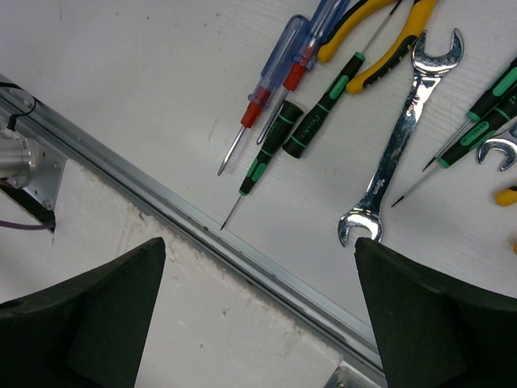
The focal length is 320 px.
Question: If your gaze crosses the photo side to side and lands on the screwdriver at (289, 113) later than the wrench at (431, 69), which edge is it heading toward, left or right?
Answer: left

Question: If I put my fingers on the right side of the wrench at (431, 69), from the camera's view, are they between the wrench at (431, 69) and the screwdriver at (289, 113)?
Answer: no

